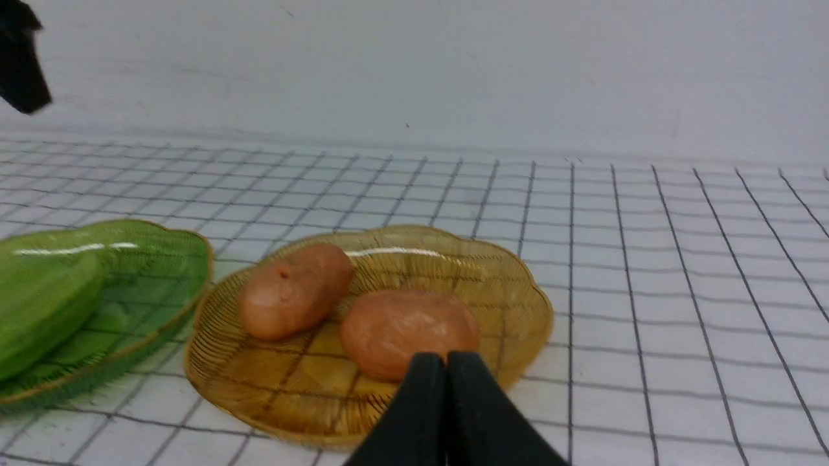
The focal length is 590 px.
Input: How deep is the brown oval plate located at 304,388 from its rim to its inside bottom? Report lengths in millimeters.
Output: 37
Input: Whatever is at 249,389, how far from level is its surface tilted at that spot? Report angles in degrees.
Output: 18
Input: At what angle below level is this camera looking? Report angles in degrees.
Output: 28
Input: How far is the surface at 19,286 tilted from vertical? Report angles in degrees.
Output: 82
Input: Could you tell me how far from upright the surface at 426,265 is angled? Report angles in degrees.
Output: 28
